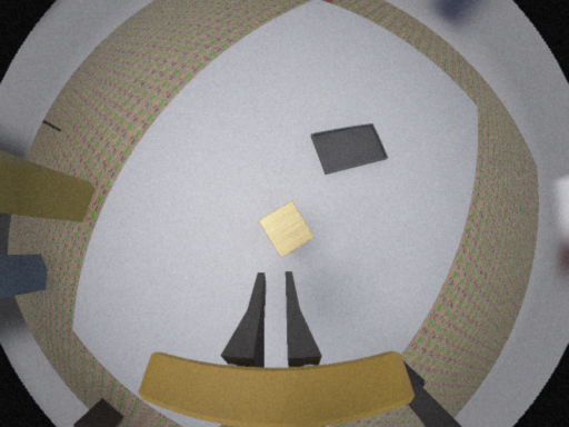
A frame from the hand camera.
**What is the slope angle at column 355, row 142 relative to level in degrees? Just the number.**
0

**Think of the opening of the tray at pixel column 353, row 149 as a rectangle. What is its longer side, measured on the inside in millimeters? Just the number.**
126

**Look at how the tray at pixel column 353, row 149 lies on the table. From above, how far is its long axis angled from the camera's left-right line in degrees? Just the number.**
17

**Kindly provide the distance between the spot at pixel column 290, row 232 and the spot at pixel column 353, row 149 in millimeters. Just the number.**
229

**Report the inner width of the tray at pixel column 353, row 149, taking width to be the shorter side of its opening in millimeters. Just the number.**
70

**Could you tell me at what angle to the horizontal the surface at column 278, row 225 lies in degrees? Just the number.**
0

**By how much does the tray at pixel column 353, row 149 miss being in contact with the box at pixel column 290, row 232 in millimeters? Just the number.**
93

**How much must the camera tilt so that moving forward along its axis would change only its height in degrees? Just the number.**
6

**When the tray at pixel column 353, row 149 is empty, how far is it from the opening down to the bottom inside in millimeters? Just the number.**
8

